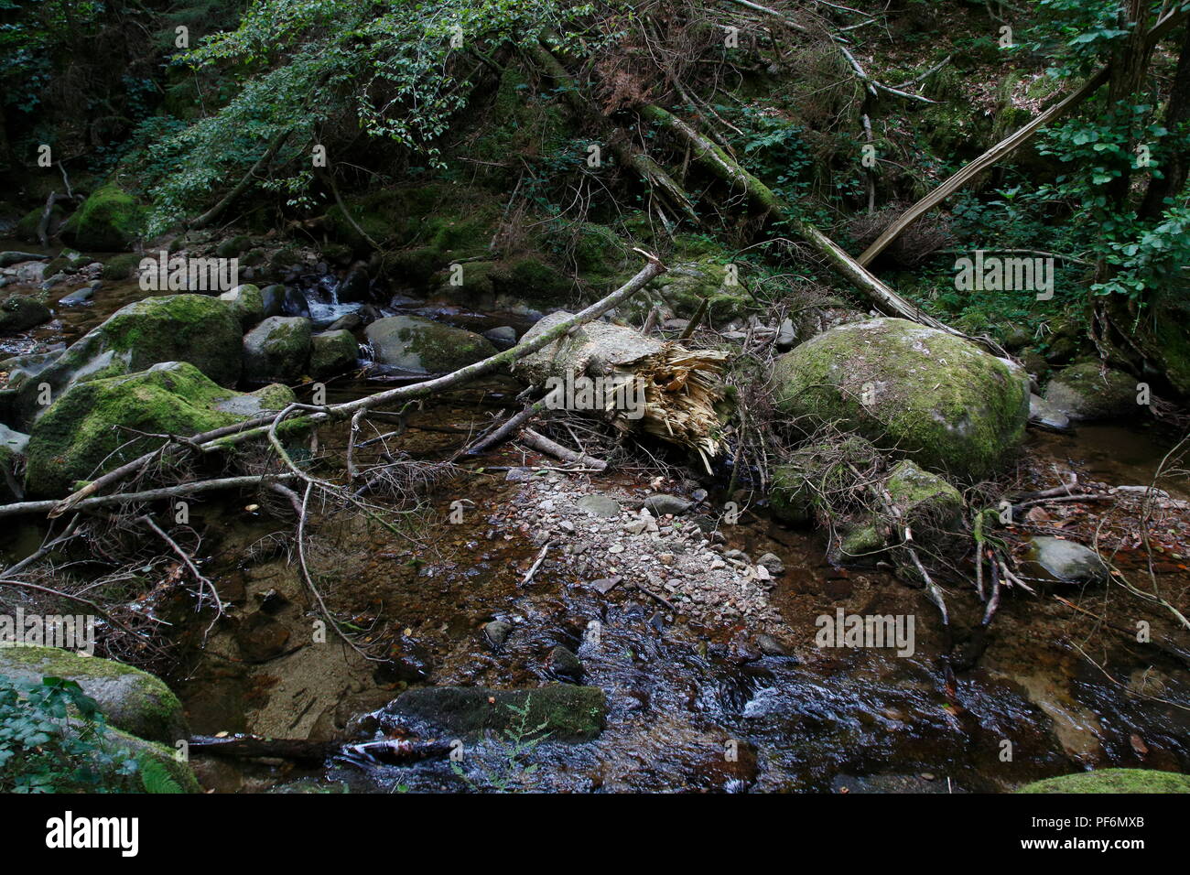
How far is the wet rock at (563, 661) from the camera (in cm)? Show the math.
Opposite edges: (546, 664), (583, 664)
Real size ≈ 22.1 cm
Size in the image = 583 - 546 = 37 px
Focal length ≈ 680 px
Depth = focal length * real size / size in the image = 680 * 22.1 / 37 = 406.2 cm
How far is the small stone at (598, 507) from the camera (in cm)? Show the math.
Opposite edges: (578, 500), (619, 512)
Real size ≈ 35.5 cm
Size in the image = sqrt((619 - 578)^2 + (512 - 500)^2) = 43 px
Depth = focal length * real size / size in the image = 680 * 35.5 / 43 = 561.4 cm
